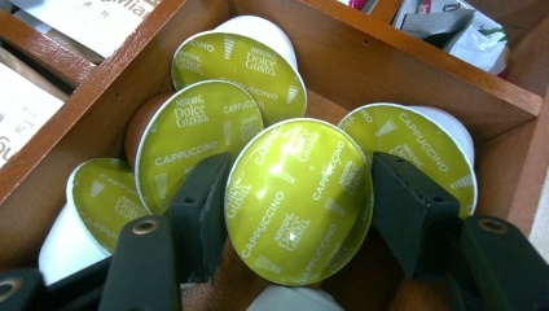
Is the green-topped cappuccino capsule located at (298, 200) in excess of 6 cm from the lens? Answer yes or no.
yes
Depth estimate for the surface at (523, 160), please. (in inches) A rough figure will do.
approximately 3 in
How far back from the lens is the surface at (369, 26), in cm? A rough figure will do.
approximately 10 cm
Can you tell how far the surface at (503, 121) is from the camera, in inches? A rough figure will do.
approximately 4 in
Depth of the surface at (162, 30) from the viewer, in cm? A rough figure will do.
approximately 9 cm
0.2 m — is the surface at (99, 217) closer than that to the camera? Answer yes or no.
yes
